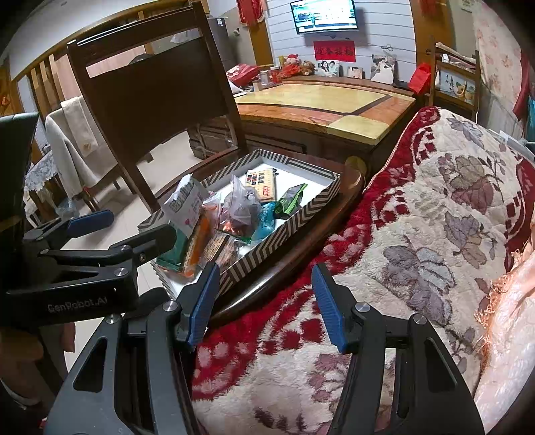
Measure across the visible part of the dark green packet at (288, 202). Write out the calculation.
Real size ≈ 7.5 cm
Opposite edges: (275, 218), (306, 183)
Size in pixels = sqrt((306 - 275)^2 + (218 - 183)^2) = 47 px
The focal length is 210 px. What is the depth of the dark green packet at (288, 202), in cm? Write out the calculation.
Depth = focal length * real size / size in pixels = 210 * 7.5 / 47 = 33.5 cm
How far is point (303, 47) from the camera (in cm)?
167.9
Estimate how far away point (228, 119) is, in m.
0.539
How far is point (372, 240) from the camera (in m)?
0.287
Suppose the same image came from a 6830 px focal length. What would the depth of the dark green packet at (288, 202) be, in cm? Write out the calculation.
Depth = focal length * real size / size in pixels = 6830 * 7.5 / 47 = 1089.9 cm
